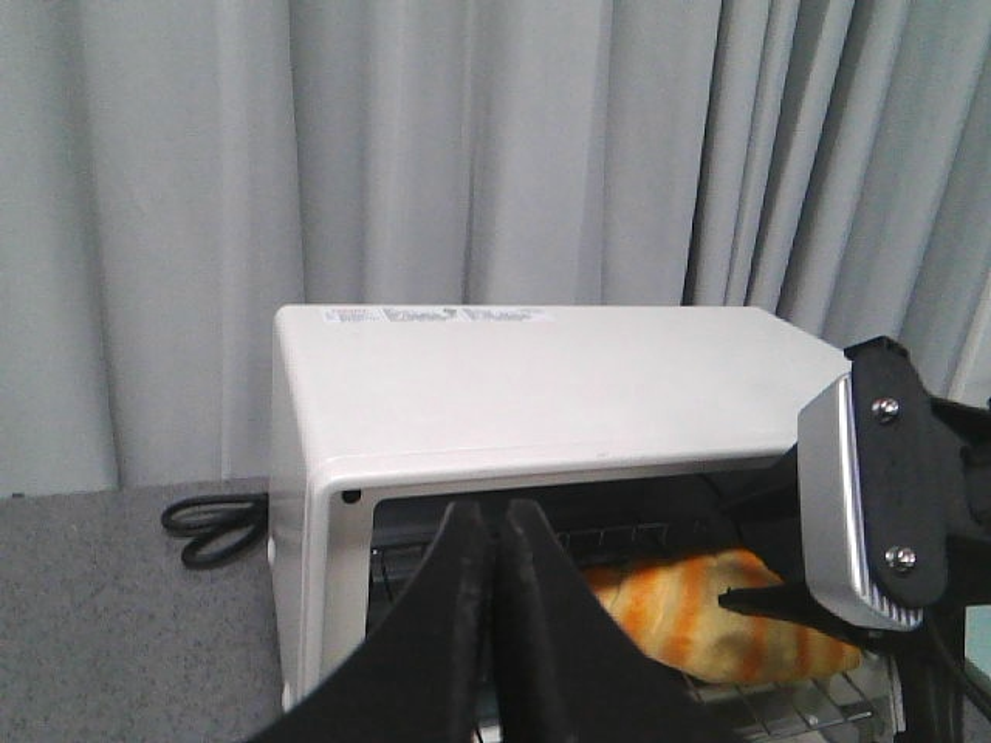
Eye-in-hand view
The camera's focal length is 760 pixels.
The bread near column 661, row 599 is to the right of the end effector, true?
Yes
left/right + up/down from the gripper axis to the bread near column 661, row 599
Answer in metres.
Move the gripper 0.084 m to the right and 0.179 m down.
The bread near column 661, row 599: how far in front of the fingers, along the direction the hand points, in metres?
It's 0.210 m.
